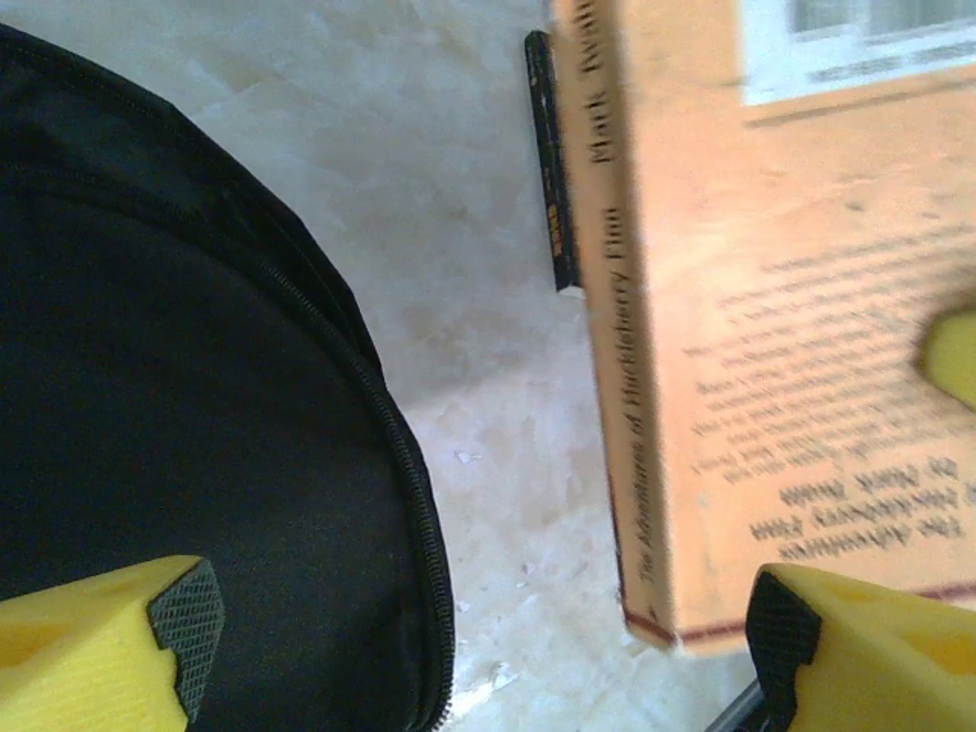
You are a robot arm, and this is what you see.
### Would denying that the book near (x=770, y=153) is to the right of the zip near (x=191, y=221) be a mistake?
Yes.

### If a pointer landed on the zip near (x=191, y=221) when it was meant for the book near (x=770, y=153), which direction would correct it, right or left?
Right.

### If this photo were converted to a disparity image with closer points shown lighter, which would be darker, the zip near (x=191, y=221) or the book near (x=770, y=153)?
The zip.

